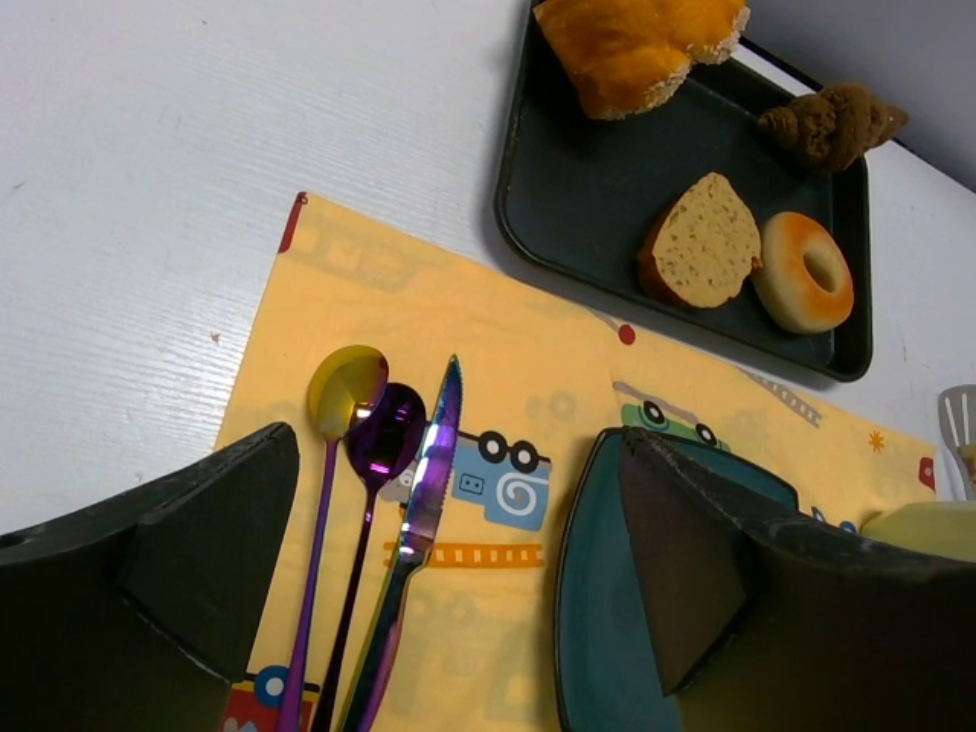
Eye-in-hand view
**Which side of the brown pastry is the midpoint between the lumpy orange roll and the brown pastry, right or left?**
Left.

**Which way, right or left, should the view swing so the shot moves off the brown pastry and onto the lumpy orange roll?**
Left.

